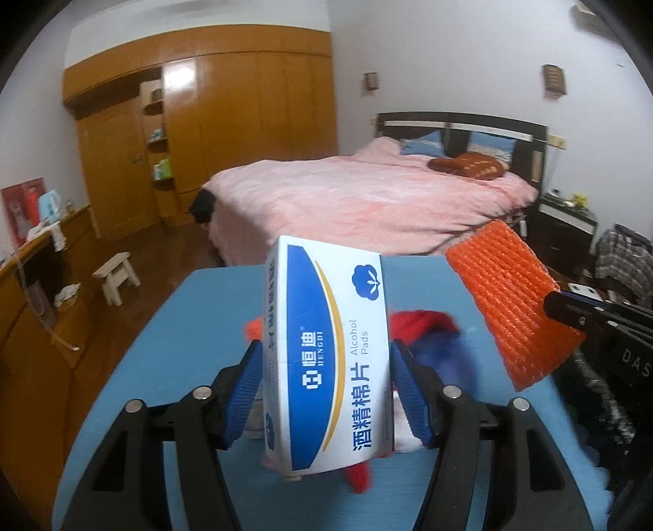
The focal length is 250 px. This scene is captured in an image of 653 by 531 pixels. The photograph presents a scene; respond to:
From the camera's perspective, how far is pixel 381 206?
0.704m

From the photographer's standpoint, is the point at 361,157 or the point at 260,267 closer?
the point at 260,267

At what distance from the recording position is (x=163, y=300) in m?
1.313

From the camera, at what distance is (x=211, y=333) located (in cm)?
31.7

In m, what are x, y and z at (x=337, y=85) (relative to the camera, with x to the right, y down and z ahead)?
(0.151, -2.774, 2.812)

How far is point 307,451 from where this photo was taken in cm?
7.9

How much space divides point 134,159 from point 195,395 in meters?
3.615

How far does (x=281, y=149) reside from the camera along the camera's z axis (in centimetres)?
291.5

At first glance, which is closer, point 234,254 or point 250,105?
point 234,254

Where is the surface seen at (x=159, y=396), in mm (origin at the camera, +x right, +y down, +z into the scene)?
(-198, 139, 223)

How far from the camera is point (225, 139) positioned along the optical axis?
2.459 meters

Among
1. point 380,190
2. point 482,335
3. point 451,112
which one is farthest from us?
point 451,112

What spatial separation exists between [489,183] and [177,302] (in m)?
1.609

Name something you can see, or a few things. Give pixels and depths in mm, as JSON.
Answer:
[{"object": "counter", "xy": [195, 310], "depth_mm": 365}]

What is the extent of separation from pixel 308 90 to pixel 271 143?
96.3cm

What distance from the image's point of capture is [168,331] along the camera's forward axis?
32.3 centimetres

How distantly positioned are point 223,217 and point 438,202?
106.3 centimetres

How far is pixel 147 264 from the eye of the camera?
1773 mm
